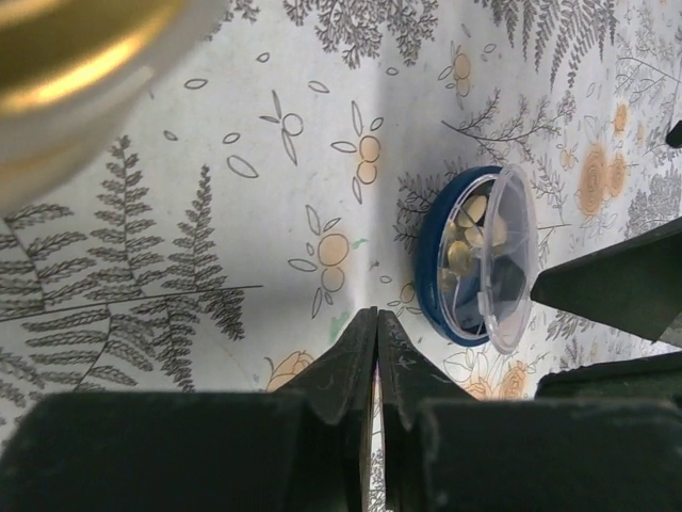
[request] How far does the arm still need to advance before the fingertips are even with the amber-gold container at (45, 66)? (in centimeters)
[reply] 0.8 centimeters
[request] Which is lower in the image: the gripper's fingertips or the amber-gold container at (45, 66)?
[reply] the gripper's fingertips
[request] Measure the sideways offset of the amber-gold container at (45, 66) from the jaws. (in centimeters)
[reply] left by 6.6 centimeters
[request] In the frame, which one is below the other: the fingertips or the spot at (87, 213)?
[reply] the fingertips
